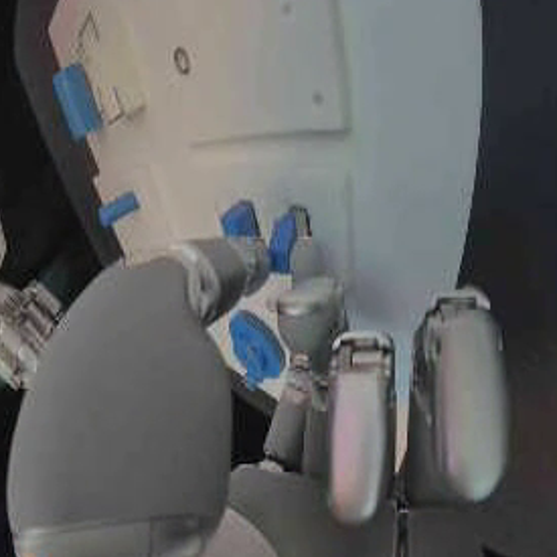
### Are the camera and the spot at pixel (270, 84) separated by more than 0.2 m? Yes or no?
no

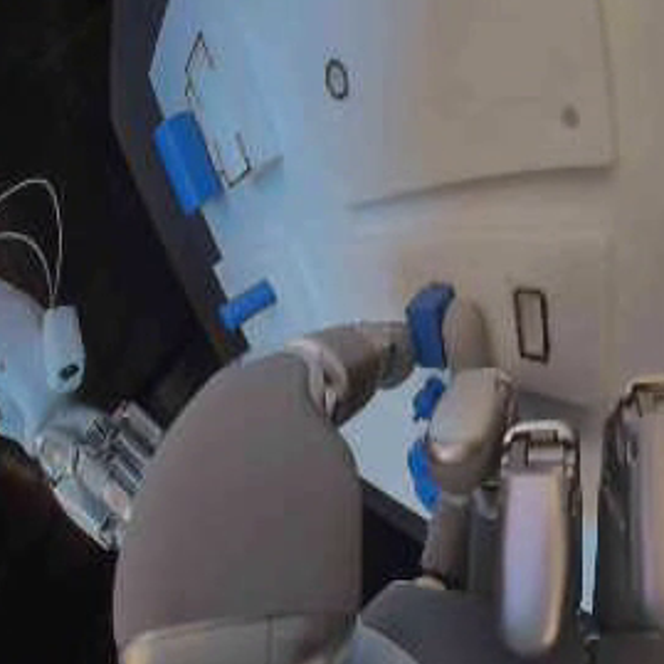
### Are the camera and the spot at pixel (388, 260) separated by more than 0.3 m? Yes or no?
no

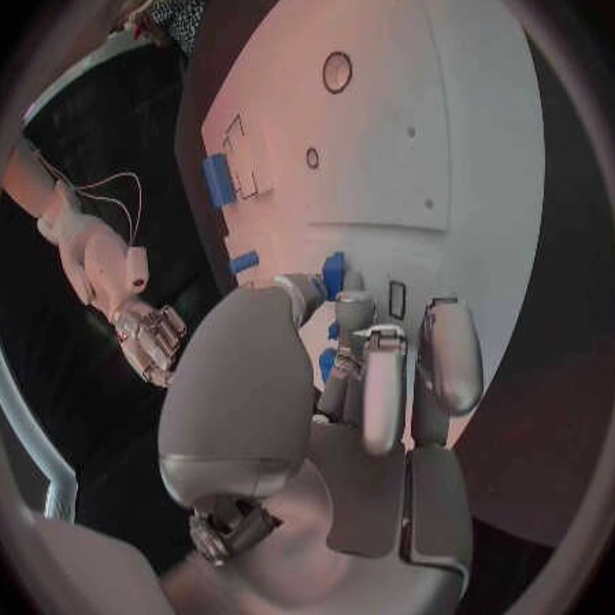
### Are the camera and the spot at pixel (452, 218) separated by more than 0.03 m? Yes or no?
yes

